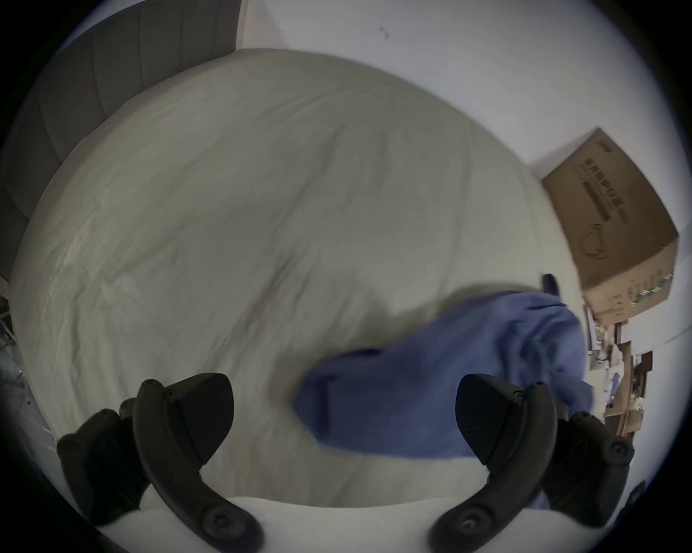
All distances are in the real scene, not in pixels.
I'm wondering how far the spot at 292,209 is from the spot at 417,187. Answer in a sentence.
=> The segment joining the spot at 417,187 and the spot at 292,209 has a length of 0.141m.
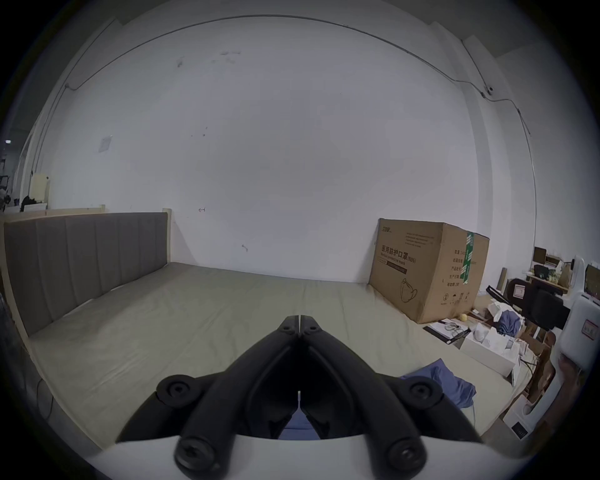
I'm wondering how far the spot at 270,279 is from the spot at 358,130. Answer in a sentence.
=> The segment joining the spot at 358,130 and the spot at 270,279 has a length of 1.245m.
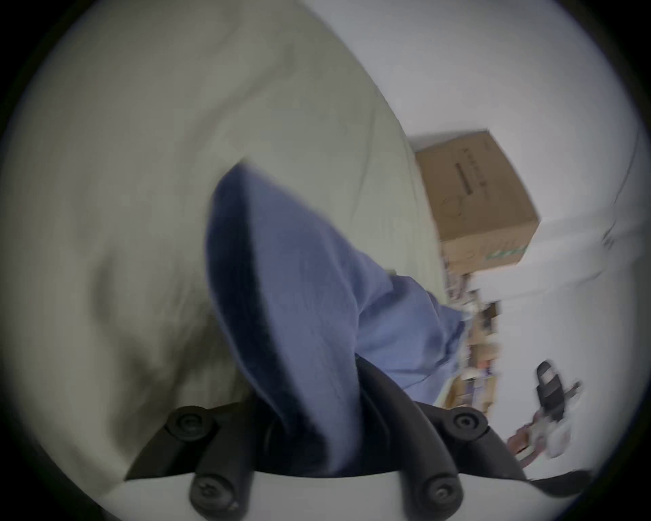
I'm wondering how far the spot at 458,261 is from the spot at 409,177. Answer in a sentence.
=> The segment joining the spot at 409,177 and the spot at 458,261 has a length of 0.676m.
